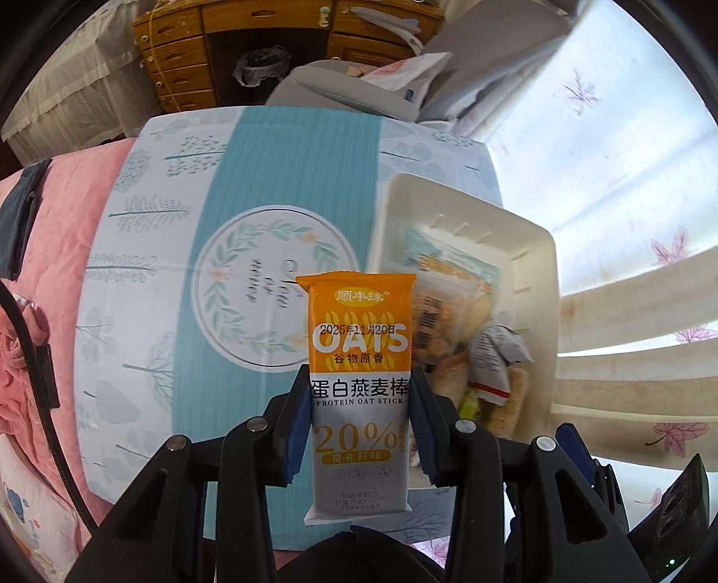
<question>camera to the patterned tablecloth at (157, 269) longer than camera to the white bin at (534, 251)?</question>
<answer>no</answer>
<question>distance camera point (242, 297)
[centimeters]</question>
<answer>about 30.4 cm</answer>
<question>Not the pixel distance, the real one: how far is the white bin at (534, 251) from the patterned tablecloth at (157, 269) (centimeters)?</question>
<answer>about 51.6 cm</answer>
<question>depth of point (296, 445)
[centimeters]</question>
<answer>about 7.9 cm</answer>
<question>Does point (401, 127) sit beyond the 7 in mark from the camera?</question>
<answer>yes</answer>
